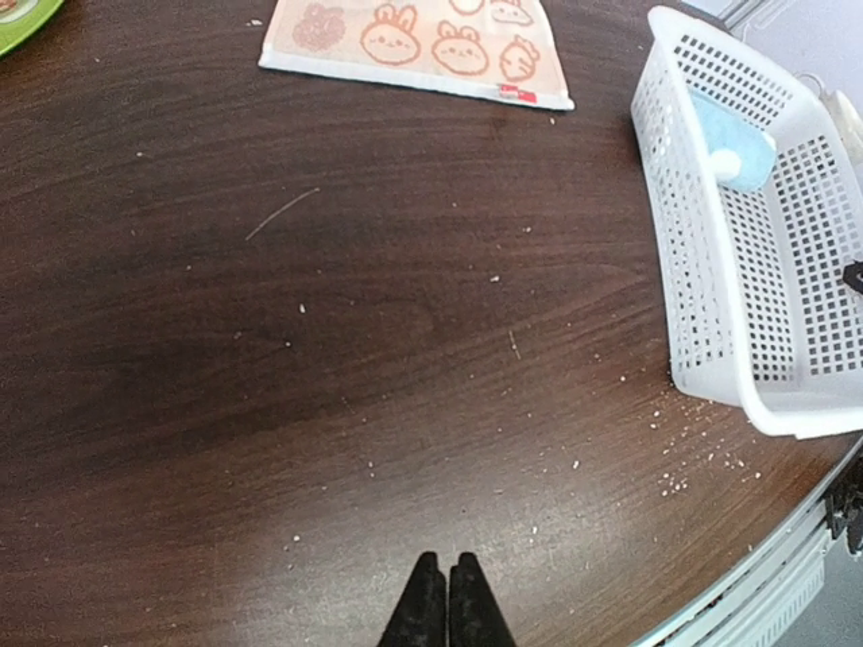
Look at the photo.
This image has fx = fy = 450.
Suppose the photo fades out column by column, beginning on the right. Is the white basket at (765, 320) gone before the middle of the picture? Yes
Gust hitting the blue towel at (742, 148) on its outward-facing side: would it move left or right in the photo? Left
